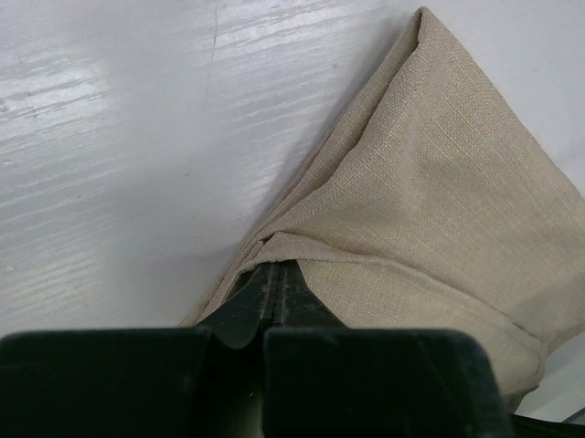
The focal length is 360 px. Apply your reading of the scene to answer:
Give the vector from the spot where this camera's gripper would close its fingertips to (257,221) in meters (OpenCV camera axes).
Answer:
(-0.010, -0.017, -0.001)

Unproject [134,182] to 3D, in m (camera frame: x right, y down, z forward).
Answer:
(-0.057, -0.015, 0.127)

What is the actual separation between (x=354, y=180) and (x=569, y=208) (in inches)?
5.70

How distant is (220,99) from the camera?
126 mm

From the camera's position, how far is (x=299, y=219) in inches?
5.80

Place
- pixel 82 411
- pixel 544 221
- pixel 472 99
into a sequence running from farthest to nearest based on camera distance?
pixel 544 221 → pixel 472 99 → pixel 82 411

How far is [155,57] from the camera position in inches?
4.52

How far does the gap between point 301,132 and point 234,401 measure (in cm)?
10.7

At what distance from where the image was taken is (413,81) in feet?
0.46

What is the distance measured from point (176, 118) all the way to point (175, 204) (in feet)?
0.10

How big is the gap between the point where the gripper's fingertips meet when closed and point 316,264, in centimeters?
2.1

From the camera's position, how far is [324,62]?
13.4 cm

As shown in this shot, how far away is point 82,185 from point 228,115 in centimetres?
5.5

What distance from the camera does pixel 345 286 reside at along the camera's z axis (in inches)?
6.90

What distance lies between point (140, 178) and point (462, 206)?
15.0cm

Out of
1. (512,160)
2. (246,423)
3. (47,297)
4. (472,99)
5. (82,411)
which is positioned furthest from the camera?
(512,160)

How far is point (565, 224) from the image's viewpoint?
20.7 centimetres

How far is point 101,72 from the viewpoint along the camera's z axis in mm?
111

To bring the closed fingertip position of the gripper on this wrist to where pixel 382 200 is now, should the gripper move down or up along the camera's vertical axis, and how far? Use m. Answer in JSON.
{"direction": "up", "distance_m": 0.027}

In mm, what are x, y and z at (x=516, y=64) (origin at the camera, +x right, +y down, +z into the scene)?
(102, -74, 163)

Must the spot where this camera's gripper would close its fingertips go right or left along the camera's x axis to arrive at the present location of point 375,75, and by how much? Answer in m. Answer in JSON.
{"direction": "right", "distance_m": 0.037}

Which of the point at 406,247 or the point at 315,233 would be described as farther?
the point at 406,247

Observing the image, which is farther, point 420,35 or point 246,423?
point 420,35

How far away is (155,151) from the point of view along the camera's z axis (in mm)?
125

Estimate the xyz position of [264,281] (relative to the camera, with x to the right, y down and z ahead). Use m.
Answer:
(-0.009, 0.018, 0.111)

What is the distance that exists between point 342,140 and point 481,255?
11.6 centimetres

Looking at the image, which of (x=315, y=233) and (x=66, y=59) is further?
(x=315, y=233)
